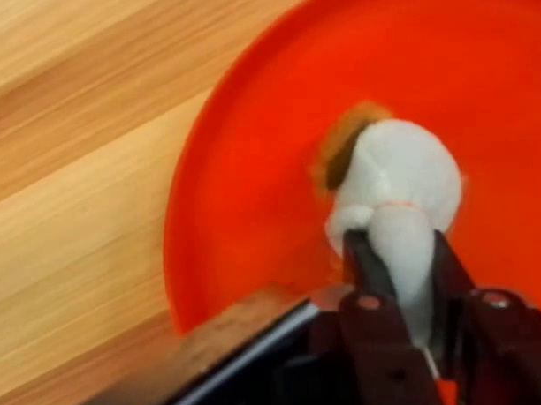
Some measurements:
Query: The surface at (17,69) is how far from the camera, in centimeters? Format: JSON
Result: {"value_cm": 21.6}
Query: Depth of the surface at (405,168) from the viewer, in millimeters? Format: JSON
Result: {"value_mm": 196}
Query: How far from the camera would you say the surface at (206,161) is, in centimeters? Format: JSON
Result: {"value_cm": 21.6}
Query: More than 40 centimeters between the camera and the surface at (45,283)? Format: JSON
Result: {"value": false}
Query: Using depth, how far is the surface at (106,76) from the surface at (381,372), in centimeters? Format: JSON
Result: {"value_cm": 15.5}
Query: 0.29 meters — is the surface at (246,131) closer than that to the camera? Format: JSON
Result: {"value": true}
